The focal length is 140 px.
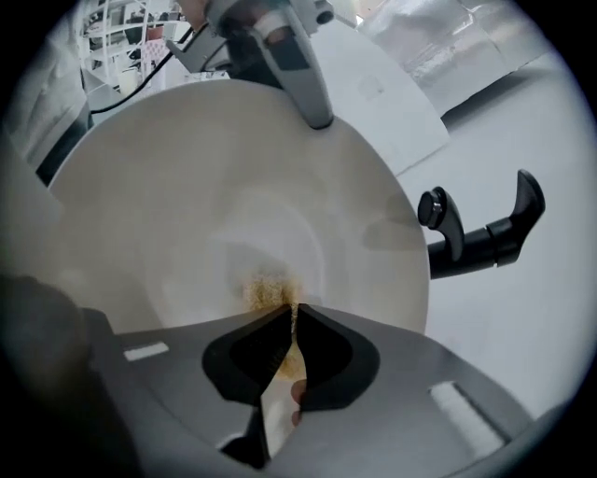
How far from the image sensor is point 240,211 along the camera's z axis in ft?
0.509

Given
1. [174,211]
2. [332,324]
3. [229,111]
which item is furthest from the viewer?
[174,211]

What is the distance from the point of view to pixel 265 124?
0.116 metres

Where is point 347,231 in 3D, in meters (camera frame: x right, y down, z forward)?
(0.052, -0.004, 0.143)

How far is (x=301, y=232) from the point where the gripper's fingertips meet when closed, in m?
0.073

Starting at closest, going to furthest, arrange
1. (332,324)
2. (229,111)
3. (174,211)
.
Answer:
(332,324) < (229,111) < (174,211)

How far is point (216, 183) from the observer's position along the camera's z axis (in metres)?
0.144

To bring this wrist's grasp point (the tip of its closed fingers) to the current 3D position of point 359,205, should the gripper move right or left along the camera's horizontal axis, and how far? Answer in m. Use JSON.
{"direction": "right", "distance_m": 0.070}

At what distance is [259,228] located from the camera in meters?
0.157

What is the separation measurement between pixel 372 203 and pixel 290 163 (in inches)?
3.61

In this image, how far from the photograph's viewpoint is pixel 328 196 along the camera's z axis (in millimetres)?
141

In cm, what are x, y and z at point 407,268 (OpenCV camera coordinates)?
(10.3, 3.1, 11.1)

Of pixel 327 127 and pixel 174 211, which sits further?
pixel 174 211

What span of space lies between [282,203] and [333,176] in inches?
2.38

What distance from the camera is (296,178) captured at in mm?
141

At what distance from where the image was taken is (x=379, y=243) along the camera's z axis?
130 millimetres

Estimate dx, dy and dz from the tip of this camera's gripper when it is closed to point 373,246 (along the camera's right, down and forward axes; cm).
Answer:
(8.5, -4.1, 2.7)

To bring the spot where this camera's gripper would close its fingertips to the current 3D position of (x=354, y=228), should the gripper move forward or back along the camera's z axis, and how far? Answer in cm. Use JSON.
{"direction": "forward", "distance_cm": 3.4}

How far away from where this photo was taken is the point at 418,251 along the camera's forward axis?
0.342ft

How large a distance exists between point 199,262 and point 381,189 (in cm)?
23.1

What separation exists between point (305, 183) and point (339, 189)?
3.5 centimetres

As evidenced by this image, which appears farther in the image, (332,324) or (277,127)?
(277,127)

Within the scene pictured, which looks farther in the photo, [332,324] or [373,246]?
[373,246]

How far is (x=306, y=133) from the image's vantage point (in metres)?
0.119

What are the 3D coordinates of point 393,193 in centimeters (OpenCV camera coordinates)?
(8.9, -3.9, 11.3)

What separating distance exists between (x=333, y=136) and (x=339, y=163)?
0.088 feet

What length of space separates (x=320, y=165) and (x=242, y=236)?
11.7cm
